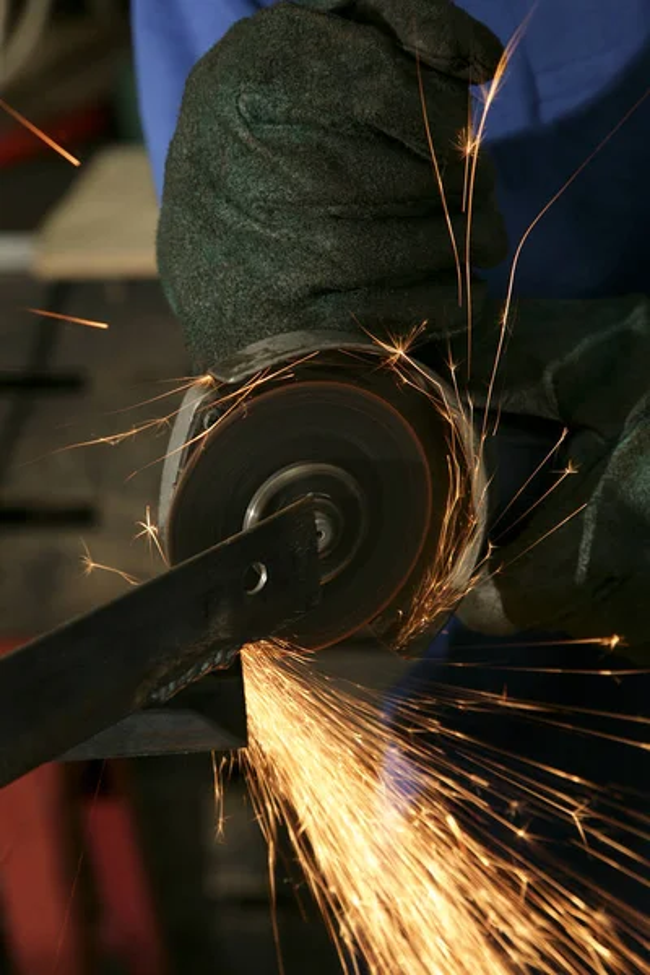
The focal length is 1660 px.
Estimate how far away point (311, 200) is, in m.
0.699
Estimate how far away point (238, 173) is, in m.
0.702
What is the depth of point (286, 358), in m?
0.662
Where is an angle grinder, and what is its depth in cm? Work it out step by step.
Location: (348, 476)
Edge pixels: (189, 392), (478, 561)
Apparent span = √((478 − 189)² + (561 − 392)²) = 335 px
True span ≈ 14.0 cm
Depth = focal length × true span / apparent span = 1660 × 14.0 / 335 = 69.4 cm
